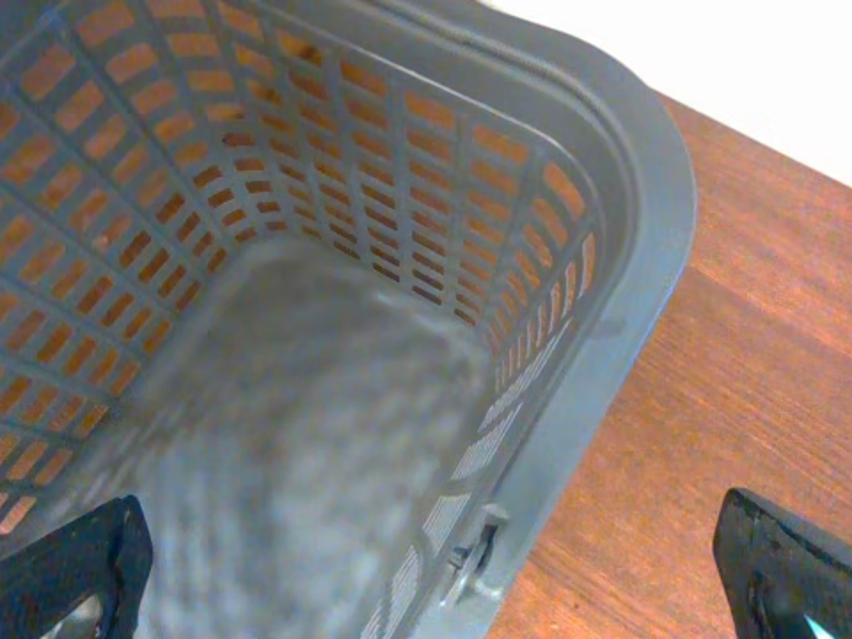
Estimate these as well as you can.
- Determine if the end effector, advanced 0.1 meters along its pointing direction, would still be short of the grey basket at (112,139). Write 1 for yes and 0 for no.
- 1
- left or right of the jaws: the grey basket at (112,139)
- Left.
